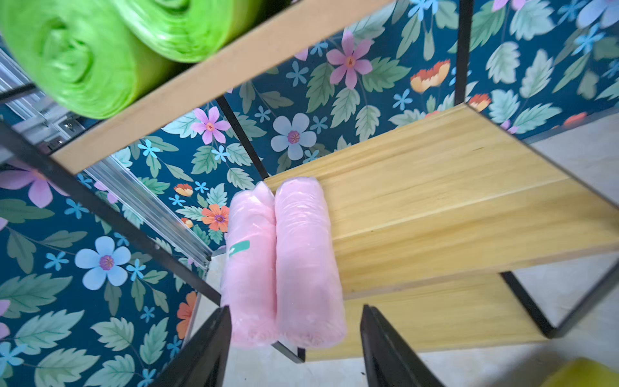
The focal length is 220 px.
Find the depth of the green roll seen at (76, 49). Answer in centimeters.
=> 8.0 cm
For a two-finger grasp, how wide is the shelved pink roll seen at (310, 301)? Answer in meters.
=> 0.044 m
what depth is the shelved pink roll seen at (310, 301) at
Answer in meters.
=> 0.133 m
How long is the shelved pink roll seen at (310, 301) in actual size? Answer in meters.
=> 0.137 m
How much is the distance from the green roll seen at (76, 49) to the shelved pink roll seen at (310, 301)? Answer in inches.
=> 6.0 in
